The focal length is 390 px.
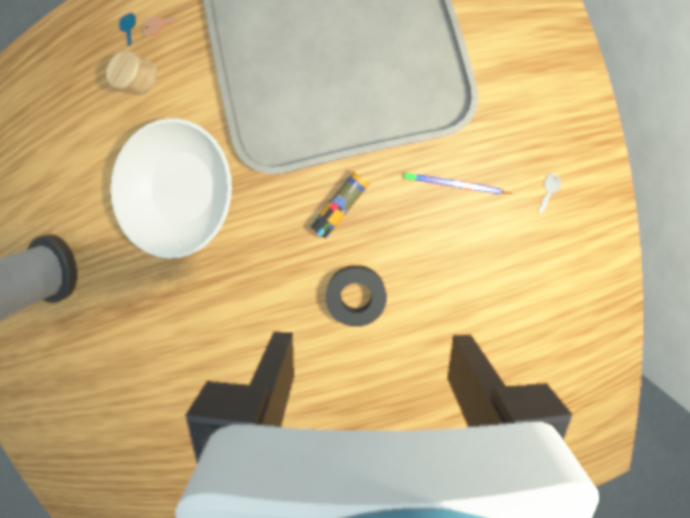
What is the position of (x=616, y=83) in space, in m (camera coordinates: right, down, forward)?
(0.510, -0.331, 0.546)

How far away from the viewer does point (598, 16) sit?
509 mm

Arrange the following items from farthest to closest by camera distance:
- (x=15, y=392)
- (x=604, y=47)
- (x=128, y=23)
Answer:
(x=604, y=47) → (x=15, y=392) → (x=128, y=23)

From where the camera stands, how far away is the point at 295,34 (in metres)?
0.348

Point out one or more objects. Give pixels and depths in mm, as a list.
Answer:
- tray [334, 52]: 352 mm
- battery [339, 204]: 366 mm
- bowl [170, 188]: 383 mm
- cylinder [132, 73]: 316 mm
- key [551, 188]: 374 mm
- pencil [454, 183]: 373 mm

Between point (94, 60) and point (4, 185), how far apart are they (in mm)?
228

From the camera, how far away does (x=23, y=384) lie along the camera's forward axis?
0.456 metres

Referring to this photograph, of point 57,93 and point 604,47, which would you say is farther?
point 604,47

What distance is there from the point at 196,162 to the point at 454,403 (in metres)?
0.405

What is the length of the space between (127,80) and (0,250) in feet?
1.133

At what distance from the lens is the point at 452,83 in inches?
13.97

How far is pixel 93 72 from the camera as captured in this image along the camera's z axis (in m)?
0.358

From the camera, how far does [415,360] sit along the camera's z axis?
1.382 feet

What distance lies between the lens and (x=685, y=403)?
52.0 centimetres

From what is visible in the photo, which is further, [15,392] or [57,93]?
[15,392]

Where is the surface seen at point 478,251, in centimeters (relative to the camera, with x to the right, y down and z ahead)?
(14.2, -0.8, 39.4)

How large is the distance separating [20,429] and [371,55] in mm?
823

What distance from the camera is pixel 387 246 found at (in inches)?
15.55
